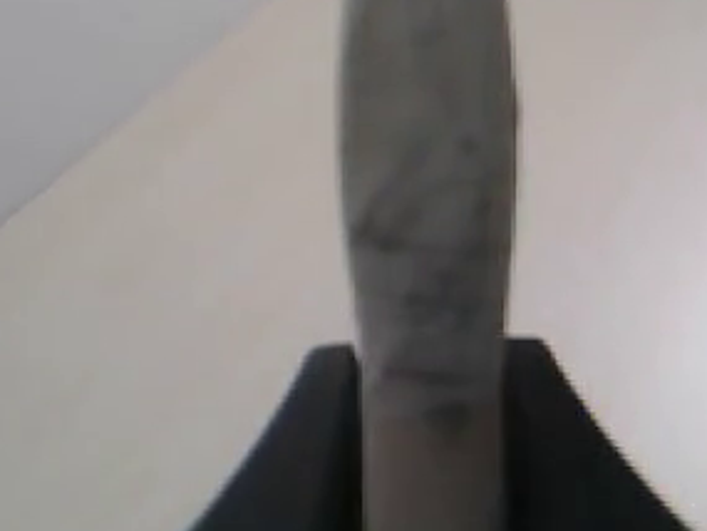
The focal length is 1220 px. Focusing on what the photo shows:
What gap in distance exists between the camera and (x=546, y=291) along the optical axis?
1.625ft

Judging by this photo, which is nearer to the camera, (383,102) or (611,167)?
(383,102)

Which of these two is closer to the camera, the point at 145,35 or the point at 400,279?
the point at 400,279

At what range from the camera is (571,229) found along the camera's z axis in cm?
52.9

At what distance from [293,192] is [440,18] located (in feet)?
1.645

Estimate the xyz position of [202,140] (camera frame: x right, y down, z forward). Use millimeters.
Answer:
(-78, -64, 628)

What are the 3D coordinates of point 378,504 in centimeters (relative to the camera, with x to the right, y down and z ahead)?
(0.2, 1.7, 9.1)

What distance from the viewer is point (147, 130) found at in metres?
0.643

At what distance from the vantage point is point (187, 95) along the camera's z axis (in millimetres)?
672

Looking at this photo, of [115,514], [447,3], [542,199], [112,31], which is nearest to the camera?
[447,3]

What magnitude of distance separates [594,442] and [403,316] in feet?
0.068

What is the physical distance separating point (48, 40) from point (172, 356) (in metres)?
0.186

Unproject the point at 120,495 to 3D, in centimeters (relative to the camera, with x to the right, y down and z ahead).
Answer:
(-7.7, 7.5, 42.8)

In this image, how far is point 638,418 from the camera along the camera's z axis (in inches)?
16.94

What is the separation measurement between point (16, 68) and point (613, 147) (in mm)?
283

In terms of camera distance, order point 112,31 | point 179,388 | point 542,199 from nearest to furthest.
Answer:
1. point 179,388
2. point 542,199
3. point 112,31

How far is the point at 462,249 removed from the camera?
8.3cm

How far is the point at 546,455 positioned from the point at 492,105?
28mm

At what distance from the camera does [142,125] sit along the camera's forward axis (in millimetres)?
649

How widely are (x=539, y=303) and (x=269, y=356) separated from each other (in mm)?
108

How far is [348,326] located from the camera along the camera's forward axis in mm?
489

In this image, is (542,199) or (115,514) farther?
(542,199)

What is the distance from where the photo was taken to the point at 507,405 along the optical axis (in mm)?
101
